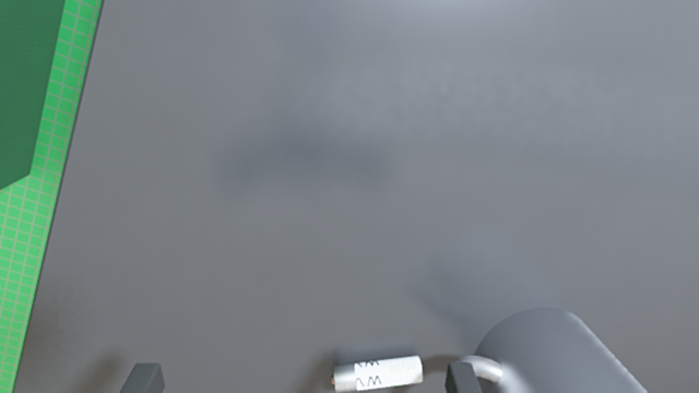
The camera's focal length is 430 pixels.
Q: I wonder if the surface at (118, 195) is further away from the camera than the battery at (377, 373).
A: No
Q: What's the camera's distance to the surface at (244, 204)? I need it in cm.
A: 21.2 cm
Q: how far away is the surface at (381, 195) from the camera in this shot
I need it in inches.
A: 8.5 in
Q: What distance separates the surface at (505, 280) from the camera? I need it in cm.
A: 24.1 cm
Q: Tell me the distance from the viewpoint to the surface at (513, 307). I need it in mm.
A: 248 mm
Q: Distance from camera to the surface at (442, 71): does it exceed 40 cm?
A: No
